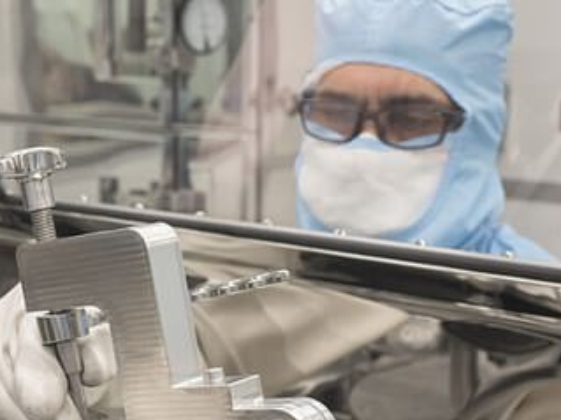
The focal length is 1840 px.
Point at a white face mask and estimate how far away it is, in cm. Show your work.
Pixel: (368, 183)
Endpoints: (298, 181), (438, 185)
Size in the image = √((438 − 298)² + (185 − 181)²) = 140 px
Physical size ≈ 12.6 cm
Distance from the camera = focal length × physical size ÷ size in the image = 1840 × 12.6 ÷ 140 = 165.6 cm
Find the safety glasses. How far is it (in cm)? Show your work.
Pixel: (384, 120)
Endpoints: (299, 115), (461, 125)
Size in the image = √((461 − 299)² + (125 − 115)²) = 162 px
Physical size ≈ 15.2 cm
Distance from the camera = focal length × physical size ÷ size in the image = 1840 × 15.2 ÷ 162 = 172.6 cm
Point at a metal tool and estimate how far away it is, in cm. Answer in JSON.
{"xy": [60, 320], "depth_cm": 105.9}
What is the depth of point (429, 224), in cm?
163.1
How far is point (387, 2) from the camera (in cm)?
174.6
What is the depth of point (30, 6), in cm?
237.0
